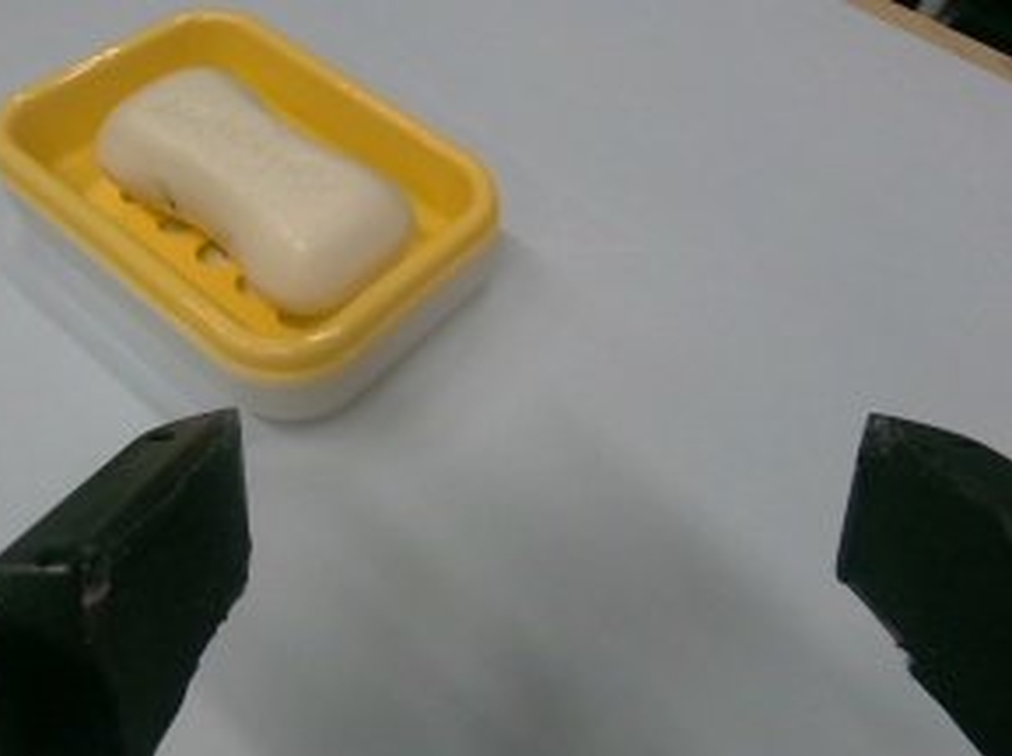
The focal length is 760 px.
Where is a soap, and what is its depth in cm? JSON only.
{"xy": [302, 211], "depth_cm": 19.6}
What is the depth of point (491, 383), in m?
0.224
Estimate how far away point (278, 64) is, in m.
0.240
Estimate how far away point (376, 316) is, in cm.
18.9
